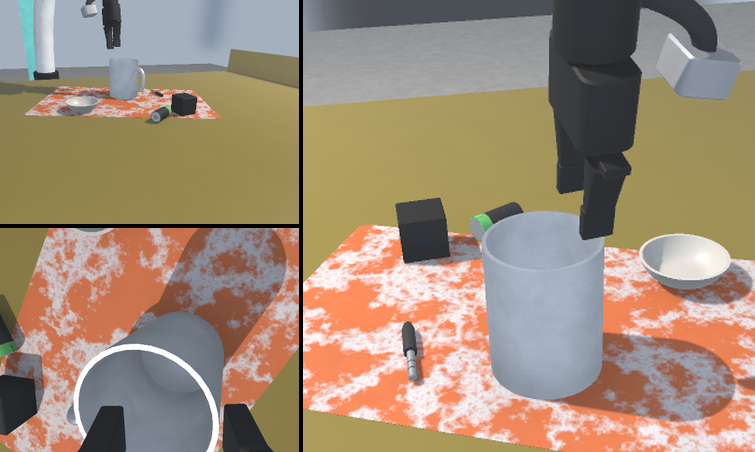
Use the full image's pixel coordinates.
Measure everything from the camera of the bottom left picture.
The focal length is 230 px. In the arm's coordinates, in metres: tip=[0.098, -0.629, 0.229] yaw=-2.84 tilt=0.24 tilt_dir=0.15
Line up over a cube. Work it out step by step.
Cube: at (16, 402)
Going straight down, the gripper lands at: (206, 336)
Offset right in the picture ≈ -0.200 m
Offset up in the picture ≈ -0.078 m
Picture right, in the arm's axes = (cos(yaw), sin(yaw)) = (cos(-2.84), sin(-2.84)) = (-0.955, -0.297)
Picture up, in the arm's axes = (-sin(yaw), cos(yaw)) = (0.297, -0.955)
Move = offset right × picture right + offset up × picture up = -0.200 × (-0.955, -0.297) + (-0.078) × (0.297, -0.955) = (0.168, 0.134) m
New position = tip + move = (0.098, -0.629) + (0.168, 0.134) = (0.266, -0.495) m
Length of the move = √(0.168² + 0.134²) = 0.215 m
Lined up before the move (within 0.02 m)? 0.215 ≥ 0.02, so no
